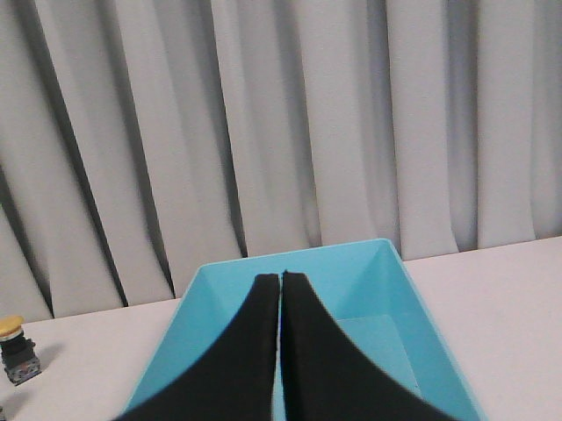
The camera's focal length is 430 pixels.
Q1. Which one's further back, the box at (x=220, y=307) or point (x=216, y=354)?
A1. The box at (x=220, y=307)

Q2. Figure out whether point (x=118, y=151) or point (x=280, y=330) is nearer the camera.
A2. Point (x=280, y=330)

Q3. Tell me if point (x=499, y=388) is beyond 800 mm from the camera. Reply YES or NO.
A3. NO

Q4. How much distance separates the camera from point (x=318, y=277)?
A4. Approx. 544 mm

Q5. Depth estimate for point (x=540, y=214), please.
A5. Approx. 683 mm

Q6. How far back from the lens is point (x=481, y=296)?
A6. Approx. 563 mm

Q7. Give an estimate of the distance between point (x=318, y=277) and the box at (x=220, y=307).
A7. Approx. 130 mm

